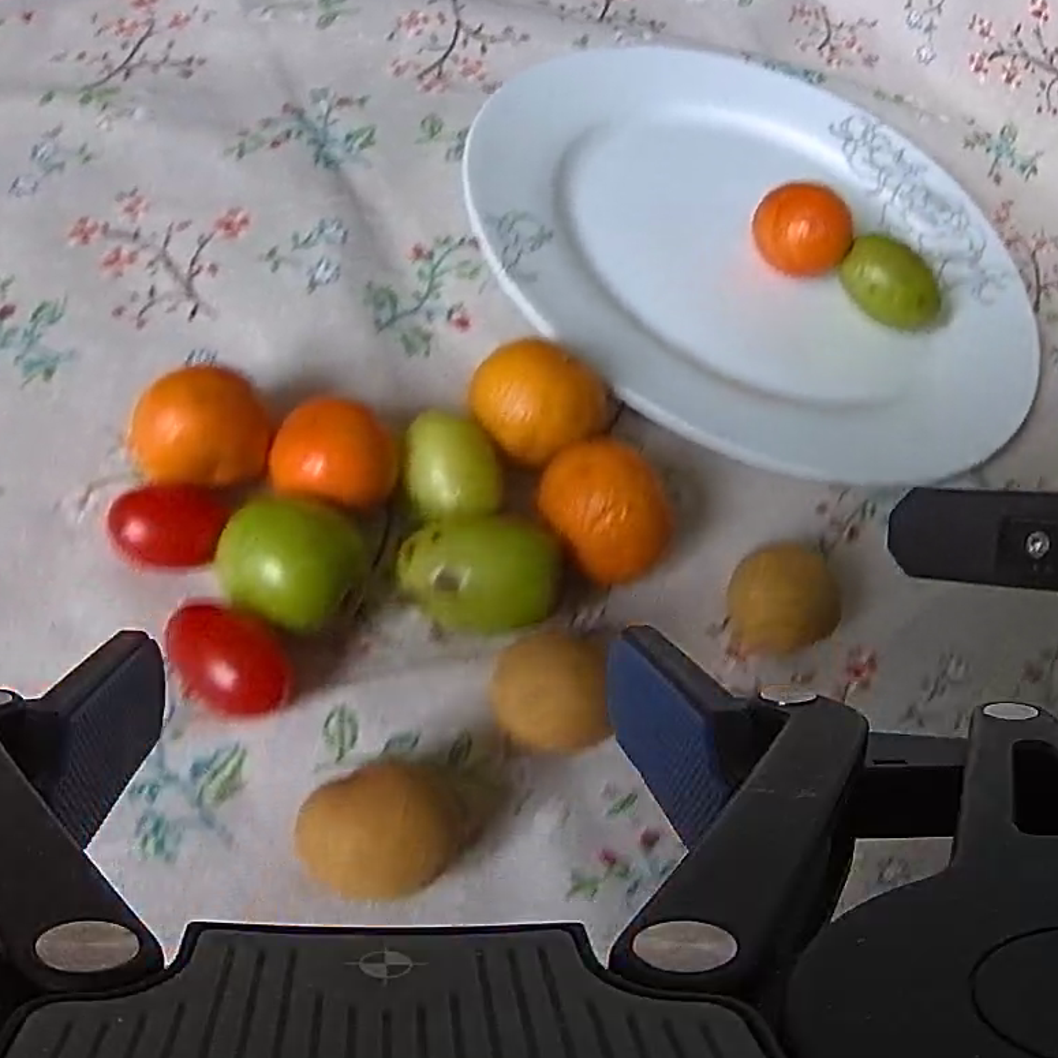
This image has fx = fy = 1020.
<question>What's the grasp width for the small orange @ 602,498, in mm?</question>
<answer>27</answer>
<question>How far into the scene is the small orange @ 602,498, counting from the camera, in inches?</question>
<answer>8.8</answer>
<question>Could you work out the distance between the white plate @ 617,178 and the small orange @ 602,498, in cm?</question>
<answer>15.0</answer>
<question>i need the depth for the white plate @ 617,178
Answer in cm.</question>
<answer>33.3</answer>
